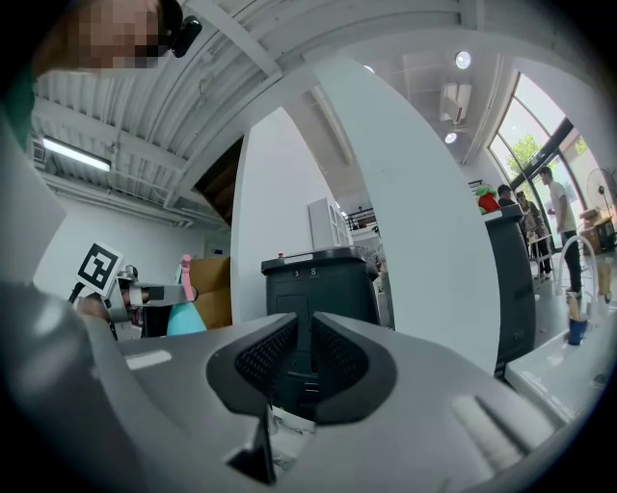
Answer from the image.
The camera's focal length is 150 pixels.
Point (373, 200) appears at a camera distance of 0.287 m.
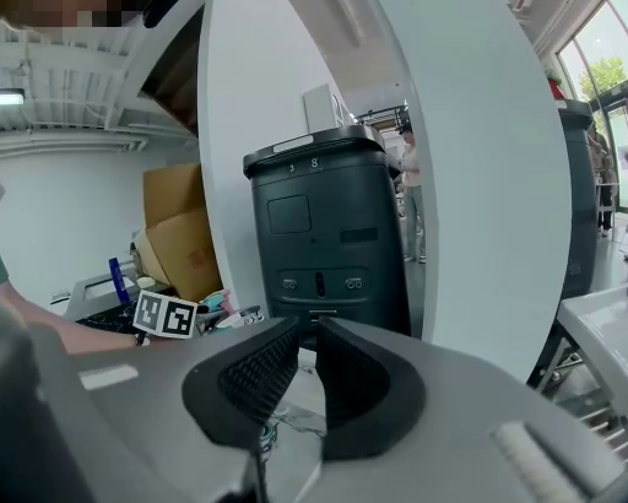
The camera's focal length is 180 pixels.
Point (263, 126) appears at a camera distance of 0.934 m.
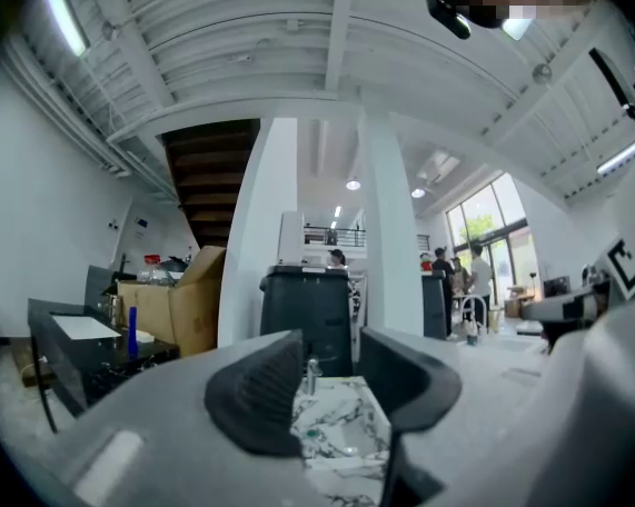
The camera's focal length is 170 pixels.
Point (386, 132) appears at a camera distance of 0.995 m.
